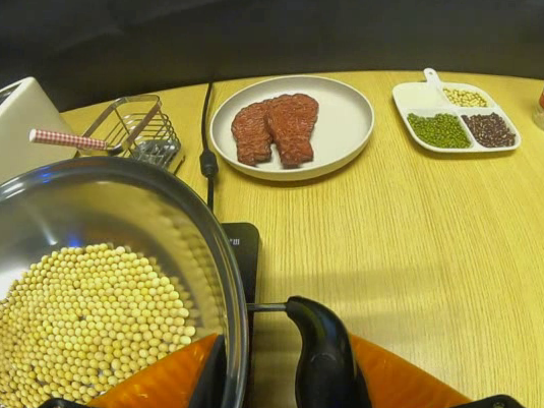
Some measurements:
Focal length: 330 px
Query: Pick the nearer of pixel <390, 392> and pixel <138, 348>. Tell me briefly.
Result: Weighing pixel <390, 392> against pixel <138, 348> for camera distance, the nearer is pixel <390, 392>.
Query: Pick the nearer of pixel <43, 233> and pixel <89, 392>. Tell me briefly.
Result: Weighing pixel <43, 233> against pixel <89, 392> for camera distance, the nearer is pixel <89, 392>.
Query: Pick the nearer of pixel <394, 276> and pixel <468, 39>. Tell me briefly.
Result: Weighing pixel <394, 276> against pixel <468, 39> for camera distance, the nearer is pixel <394, 276>.
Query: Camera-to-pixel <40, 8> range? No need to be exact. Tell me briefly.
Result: In this image, the depth of pixel <40, 8> is roughly 0.37m.
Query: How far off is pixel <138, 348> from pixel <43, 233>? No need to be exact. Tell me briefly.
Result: The distance of pixel <43, 233> from pixel <138, 348> is about 0.13m.
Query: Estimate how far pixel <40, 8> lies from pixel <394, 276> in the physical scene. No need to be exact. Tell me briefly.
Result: From pixel <394, 276> to pixel <40, 8> it is 0.71m.
